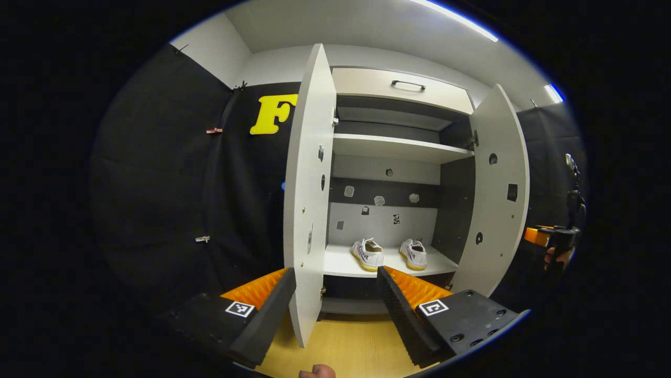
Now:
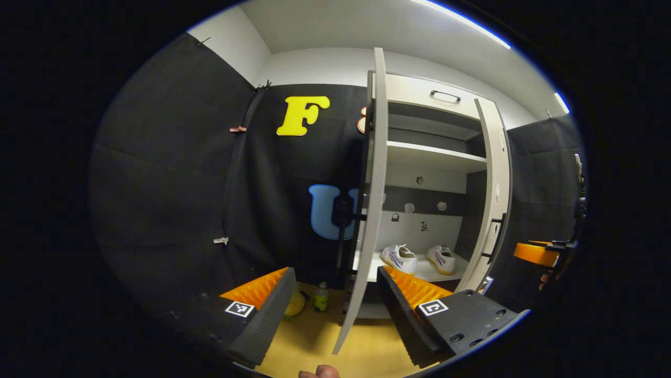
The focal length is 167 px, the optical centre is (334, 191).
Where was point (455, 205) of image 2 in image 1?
[429, 196]
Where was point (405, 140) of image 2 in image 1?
[370, 132]
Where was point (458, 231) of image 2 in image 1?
[434, 224]
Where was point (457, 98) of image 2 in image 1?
[421, 87]
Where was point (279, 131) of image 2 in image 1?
[252, 130]
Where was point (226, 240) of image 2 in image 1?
[207, 238]
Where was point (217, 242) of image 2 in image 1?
[199, 241]
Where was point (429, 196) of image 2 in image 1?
[402, 188]
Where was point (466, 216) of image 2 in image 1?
[442, 207]
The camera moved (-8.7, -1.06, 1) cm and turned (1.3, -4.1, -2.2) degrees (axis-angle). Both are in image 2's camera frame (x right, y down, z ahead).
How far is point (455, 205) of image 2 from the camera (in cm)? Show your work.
Same point in image 1: (429, 196)
Lens distortion: too large to triangulate
Depth by eye ≈ 61.9 cm
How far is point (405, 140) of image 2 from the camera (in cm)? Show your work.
Same point in image 1: (370, 132)
Lens distortion: too large to triangulate
Depth by eye ≈ 66.6 cm
